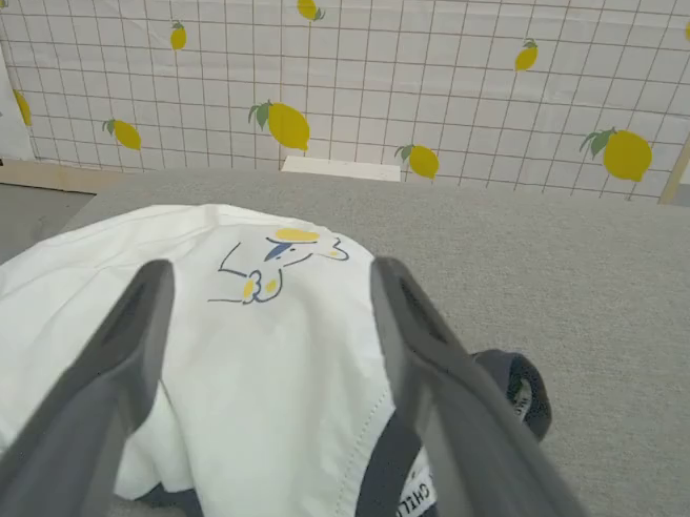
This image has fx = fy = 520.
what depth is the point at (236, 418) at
7.6 in
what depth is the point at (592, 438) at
10.4 in
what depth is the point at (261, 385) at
7.8 in
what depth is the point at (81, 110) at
38.2 in
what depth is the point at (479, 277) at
14.2 in
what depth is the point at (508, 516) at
3.0 in
